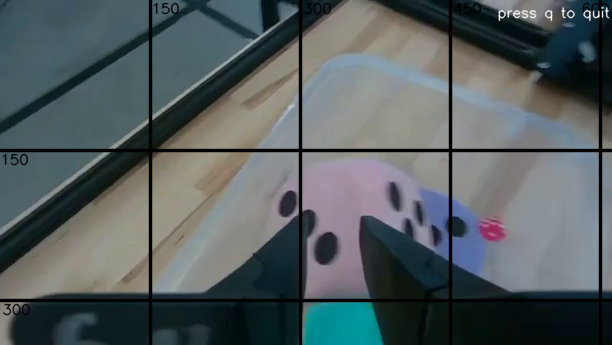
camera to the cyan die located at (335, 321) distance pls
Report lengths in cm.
13.5
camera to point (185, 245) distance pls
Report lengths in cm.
31.0
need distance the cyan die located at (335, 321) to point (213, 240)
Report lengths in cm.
20.7
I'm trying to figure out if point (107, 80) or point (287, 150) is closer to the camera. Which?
point (287, 150)
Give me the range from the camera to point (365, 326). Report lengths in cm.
12.9
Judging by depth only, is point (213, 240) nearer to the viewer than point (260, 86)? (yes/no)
Yes.
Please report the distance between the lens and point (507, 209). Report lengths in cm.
32.8
